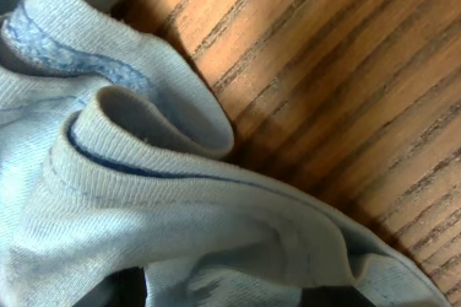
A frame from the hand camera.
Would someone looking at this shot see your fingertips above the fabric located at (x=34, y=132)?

No.

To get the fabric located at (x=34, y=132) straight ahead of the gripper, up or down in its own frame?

Up.

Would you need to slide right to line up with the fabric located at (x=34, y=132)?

no

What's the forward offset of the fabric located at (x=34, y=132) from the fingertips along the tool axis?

Roughly 1.0 centimeters.

